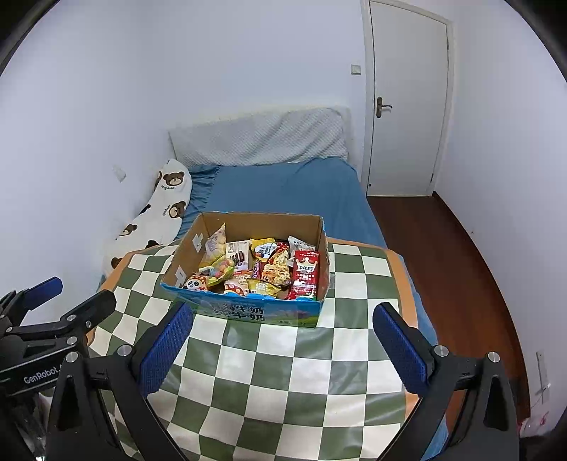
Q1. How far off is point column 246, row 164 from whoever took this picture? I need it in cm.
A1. 199.5 centimeters.

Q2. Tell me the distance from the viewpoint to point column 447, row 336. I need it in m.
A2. Its depth is about 1.090 meters.

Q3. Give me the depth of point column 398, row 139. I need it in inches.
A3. Point column 398, row 139 sits about 73.4 inches away.

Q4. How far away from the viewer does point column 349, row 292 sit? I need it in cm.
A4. Roughly 54.4 centimeters from the viewpoint.

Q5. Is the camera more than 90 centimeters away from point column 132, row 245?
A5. Yes

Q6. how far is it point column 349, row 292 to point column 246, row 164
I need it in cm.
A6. It comes to 176.2 centimeters.

